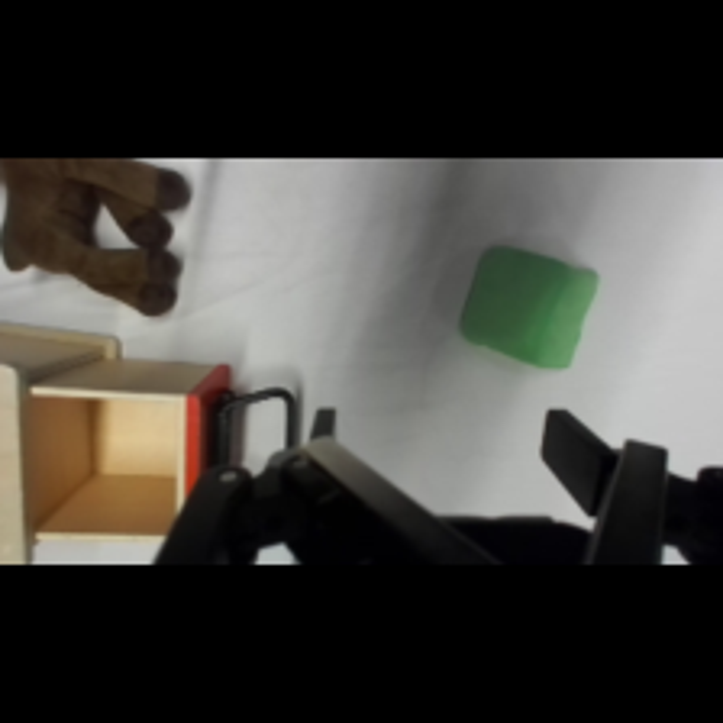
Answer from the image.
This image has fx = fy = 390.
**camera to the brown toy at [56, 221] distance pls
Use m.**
Its depth is about 0.283 metres.

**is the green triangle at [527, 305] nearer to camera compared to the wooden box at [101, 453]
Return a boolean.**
True

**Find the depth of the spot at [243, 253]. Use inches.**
I'd say 12.8 inches.

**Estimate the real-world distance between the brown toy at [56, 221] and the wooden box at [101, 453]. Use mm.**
About 199 millimetres, straight-line.

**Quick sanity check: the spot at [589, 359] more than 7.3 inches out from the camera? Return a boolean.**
True

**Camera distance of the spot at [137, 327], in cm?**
That's 33.9 centimetres.

